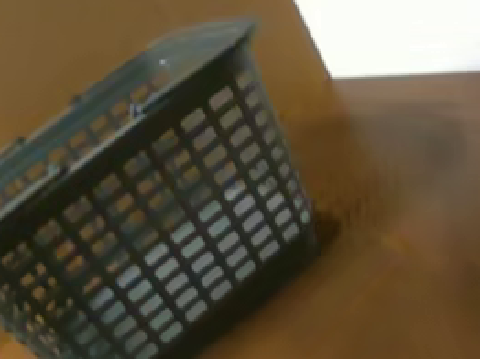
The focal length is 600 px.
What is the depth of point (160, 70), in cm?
81.1
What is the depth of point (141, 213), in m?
0.60
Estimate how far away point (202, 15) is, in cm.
99.1
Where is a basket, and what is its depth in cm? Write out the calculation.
Pixel: (123, 233)
Endpoints: (4, 327), (275, 120)
Apparent size = √((275 − 4)² + (327 − 120)²) = 341 px
Real size ≈ 35.1 cm
Depth = focal length × real size ÷ apparent size = 600 × 35.1 ÷ 341 = 61.8 cm
